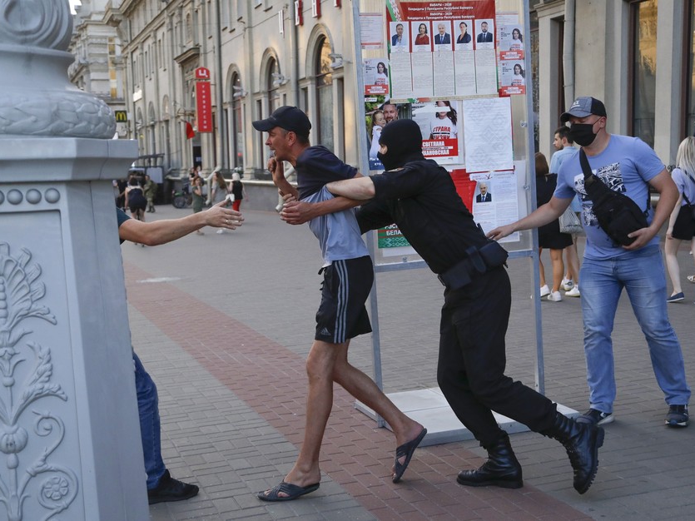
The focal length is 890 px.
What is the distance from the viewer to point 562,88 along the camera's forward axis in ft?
60.9

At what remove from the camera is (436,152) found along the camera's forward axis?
17.5 ft

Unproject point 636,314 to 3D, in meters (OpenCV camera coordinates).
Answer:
(1.70, 0.32, 5.24)

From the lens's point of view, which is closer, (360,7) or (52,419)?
(52,419)

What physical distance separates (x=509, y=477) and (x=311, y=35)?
24772mm

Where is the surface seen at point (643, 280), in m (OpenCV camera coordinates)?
(1.69, 0.12, 5.08)

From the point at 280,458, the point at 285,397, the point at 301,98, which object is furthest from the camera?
the point at 301,98

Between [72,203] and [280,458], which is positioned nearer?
[72,203]

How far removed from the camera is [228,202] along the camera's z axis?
3.84m

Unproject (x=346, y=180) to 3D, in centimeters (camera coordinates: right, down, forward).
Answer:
(0, -38, 420)

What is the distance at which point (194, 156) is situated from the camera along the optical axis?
155ft

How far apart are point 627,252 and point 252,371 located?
328 centimetres

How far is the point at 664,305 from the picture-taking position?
16.7 ft

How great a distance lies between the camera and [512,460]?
4386mm

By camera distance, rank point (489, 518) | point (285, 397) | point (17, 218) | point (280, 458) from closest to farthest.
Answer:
point (17, 218) < point (489, 518) < point (280, 458) < point (285, 397)

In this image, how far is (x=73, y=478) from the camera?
7.57 ft

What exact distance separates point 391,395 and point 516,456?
1.39 metres

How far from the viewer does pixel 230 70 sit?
37348 millimetres

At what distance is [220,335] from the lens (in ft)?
28.9

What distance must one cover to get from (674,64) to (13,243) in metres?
15.0

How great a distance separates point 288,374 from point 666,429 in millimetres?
2927

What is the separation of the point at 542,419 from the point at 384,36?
7.81 feet

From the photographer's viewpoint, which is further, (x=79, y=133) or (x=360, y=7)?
(x=360, y=7)
